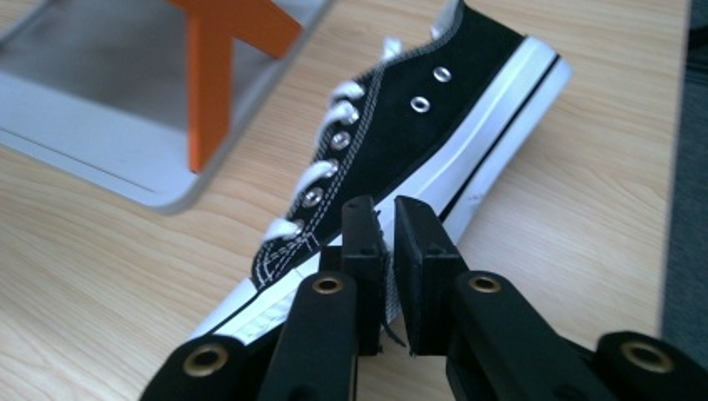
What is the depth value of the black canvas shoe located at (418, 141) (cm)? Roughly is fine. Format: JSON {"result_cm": 16}
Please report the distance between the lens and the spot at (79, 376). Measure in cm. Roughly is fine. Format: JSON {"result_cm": 19}
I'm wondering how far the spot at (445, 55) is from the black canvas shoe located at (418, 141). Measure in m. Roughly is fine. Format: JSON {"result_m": 0.05}
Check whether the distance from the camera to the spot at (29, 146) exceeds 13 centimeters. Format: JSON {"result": true}
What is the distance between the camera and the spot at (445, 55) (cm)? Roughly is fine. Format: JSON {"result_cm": 18}
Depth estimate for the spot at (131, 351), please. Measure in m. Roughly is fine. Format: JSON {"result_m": 0.19}
